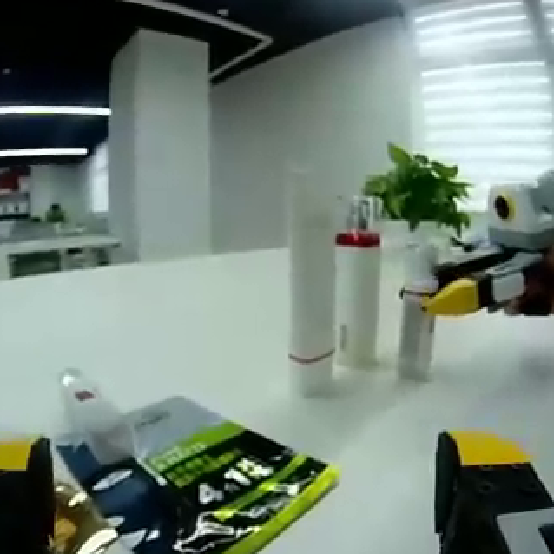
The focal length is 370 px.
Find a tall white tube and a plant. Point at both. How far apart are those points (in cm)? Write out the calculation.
Tall white tube: pixel (311, 233), depth ≈ 27.2 cm
Plant: pixel (419, 190), depth ≈ 96.6 cm
Difference across the image ≈ 52.0 cm
Depth difference = 96.6 − 27.2 = 69.4 cm
Distance = √(difference across the image² + depth difference²) = √(52.0² + 69.4²) = 86.7 cm
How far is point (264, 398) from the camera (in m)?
0.288
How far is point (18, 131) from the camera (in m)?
4.488
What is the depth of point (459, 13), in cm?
180.9
